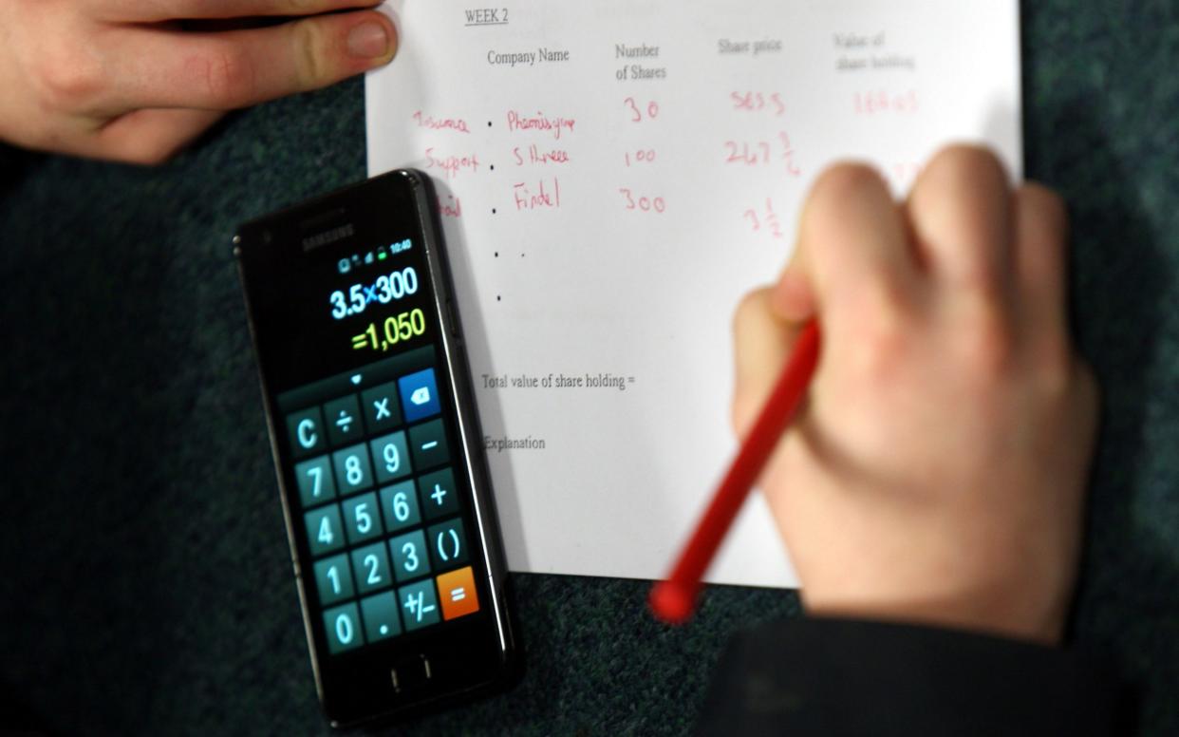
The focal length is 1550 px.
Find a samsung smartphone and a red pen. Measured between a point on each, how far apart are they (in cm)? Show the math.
Samsung smartphone: at (380, 449), depth: about 37.8 cm
Red pen: at (737, 482), depth: about 30.2 cm
Offset in the image plane: about 8.0 cm
Depth offset = 37.8 - 30.2 = 7.6 cm
Straight-line distance = sqrt(offset in the image plane^2 + depth offset^2) = sqrt(8.0^2 + 7.6^2) = 11.0 cm
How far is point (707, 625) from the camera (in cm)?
36.2
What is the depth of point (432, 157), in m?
0.382
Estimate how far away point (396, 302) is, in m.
0.378
